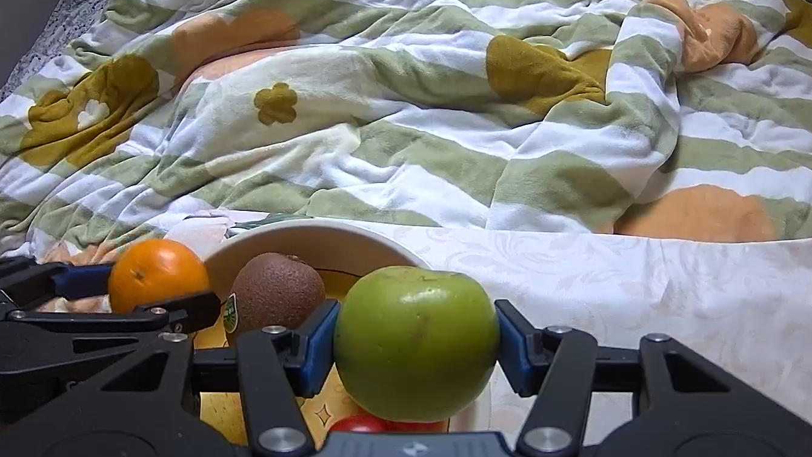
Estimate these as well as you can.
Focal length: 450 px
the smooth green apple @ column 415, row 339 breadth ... 4 cm
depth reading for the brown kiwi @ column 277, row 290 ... 22 cm
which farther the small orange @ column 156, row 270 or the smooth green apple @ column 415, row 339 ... the small orange
